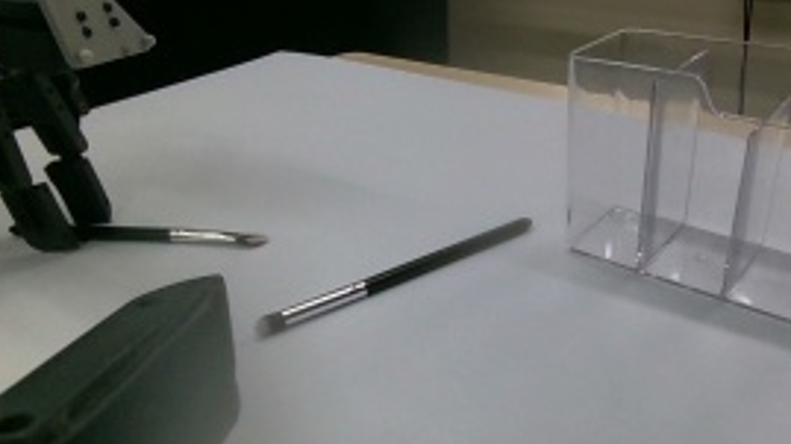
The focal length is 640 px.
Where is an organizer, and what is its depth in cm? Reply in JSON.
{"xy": [727, 130], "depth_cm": 25.2}
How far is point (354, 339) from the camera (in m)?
0.279
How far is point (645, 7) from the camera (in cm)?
152.1
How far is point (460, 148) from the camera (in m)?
0.455
